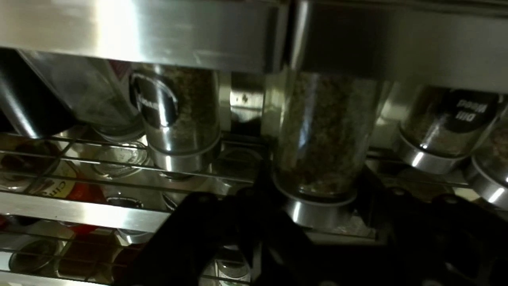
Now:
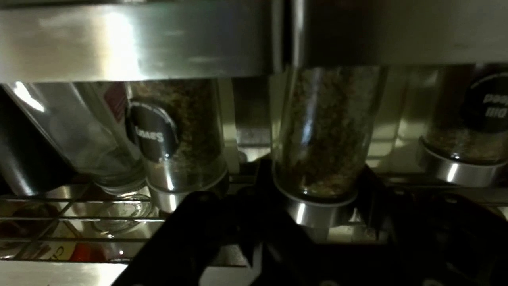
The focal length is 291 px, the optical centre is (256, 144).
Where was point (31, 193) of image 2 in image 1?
[36, 136]
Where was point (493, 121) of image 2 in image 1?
[461, 123]
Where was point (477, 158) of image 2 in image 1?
[441, 151]
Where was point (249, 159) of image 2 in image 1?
[241, 119]
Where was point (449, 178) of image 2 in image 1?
[414, 164]
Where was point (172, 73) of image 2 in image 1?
[179, 61]
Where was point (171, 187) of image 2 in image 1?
[168, 150]
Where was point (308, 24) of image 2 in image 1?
[308, 33]
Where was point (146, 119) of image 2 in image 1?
[149, 91]
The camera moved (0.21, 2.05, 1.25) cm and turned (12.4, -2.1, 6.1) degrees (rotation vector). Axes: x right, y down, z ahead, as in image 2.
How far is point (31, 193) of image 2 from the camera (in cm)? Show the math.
Match in image 1: (36, 136)
Lens distortion: small
Corrected for the turn = (36, 136) rotated by (-12.4, 2.1, -6.1) degrees = (51, 222)
Parallax in y = 222 − 193 = 29 px
Pixels from centre = 222 − 144 = 78 px
Depth = (focal length × move down − pixels from centre × move ahead) ÷ parallax = (291 × 2.05 − 78 × 1.25) ÷ 29 = (596.55 − 97.5) ÷ 29 = 499.05 ÷ 29 = 17.2 cm
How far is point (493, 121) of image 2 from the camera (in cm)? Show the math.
Match in image 1: (461, 123)
Lens distortion: small
Corrected for the turn = (461, 123) rotated by (-12.4, 2.1, -6.1) degrees = (477, 163)
Parallax in y = 163 − 121 = 42 px
Pixels from centre = 163 − 144 = 19 px
Depth = (focal length × move down − pixels from centre × move ahead) ÷ parallax = (291 × 2.05 − 19 × 1.25) ÷ 42 = (596.55 − 23.75) ÷ 42 = 572.8 ÷ 42 = 13.6 cm
